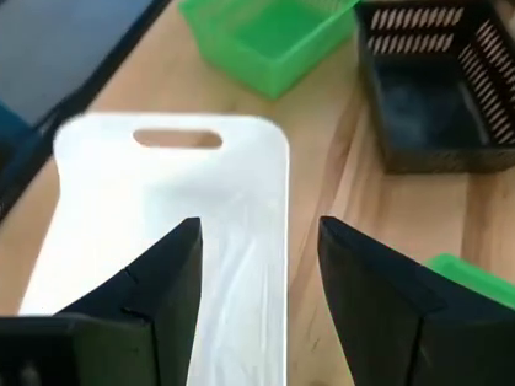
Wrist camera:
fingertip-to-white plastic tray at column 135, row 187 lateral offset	left 78 mm
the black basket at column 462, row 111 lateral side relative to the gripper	right
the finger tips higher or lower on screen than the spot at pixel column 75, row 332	higher
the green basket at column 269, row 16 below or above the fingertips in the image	above
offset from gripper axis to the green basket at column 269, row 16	right 35 mm; up 56 mm
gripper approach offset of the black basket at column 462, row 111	227 mm
